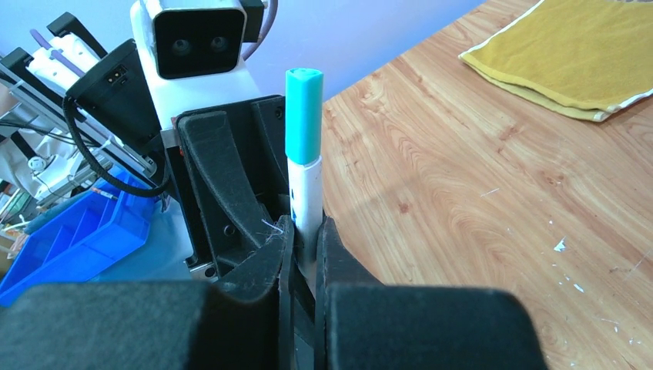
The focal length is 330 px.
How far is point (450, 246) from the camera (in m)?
0.374
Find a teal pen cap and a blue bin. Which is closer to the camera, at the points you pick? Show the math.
Teal pen cap: pixel (305, 79), depth: about 10.1 cm
Blue bin: pixel (98, 230), depth: about 62.6 cm
Comparison: 10.1 < 62.6
Closer: teal pen cap
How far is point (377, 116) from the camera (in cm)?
58.1
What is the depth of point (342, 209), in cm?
48.9
